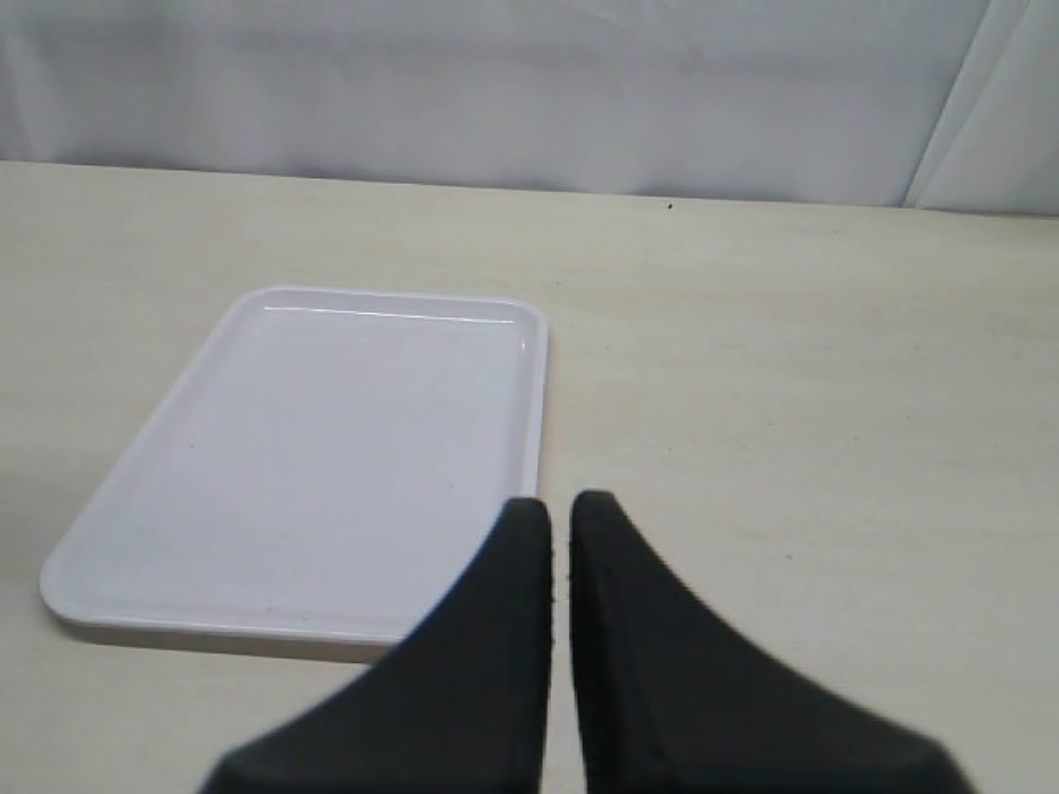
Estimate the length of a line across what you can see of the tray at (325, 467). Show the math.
True size ≈ 19.2 cm
Opposite edges: (125, 454), (534, 477)
Apparent size = √((534 − 125)² + (477 − 454)²) = 410 px
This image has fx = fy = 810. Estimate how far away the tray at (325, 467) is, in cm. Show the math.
Distance from the camera = focal length × true size ÷ apparent size = 810 × 19.2 ÷ 410 = 37.9 cm
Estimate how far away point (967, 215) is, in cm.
65.4
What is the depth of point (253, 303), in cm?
49.9
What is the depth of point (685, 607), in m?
0.082
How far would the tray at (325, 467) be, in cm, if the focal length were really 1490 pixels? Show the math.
Distance from the camera = focal length × true size ÷ apparent size = 1490 × 19.2 ÷ 410 = 69.8 cm
